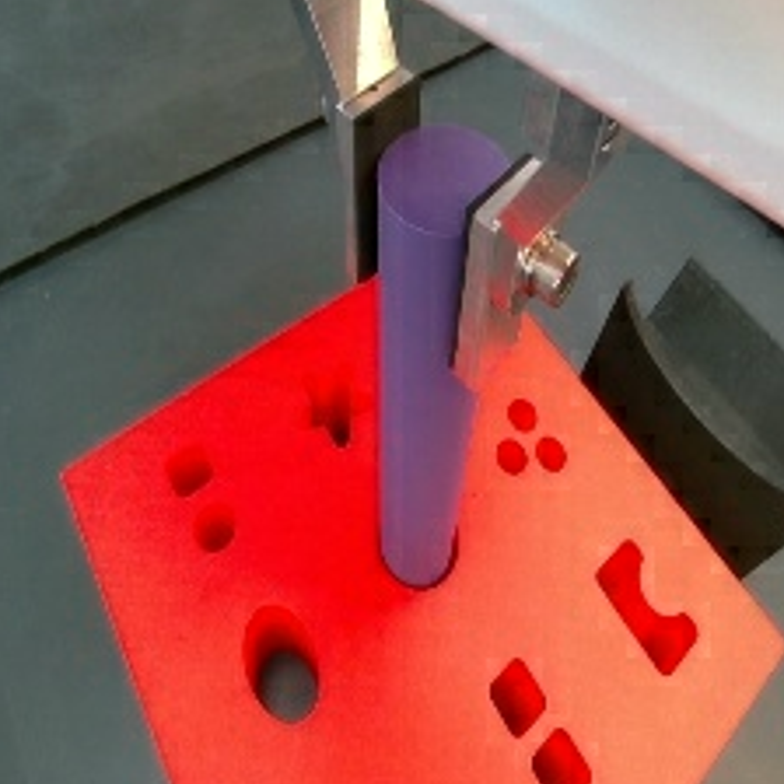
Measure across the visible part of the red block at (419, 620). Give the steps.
Actual span ≈ 22.8 cm
Edge pixels: (171, 776), (652, 475)
Span in pixels = √((652 − 171)² + (776 − 475)²) = 567 px
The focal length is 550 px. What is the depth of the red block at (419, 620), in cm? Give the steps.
Distance = focal length × actual span / span in pixels = 550 × 22.8 / 567 = 22.1 cm
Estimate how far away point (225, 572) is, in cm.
22.6
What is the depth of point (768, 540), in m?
0.273
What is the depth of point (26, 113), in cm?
33.5
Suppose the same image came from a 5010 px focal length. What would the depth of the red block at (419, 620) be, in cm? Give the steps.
Distance = focal length × actual span / span in pixels = 5010 × 22.8 / 567 = 201.5 cm
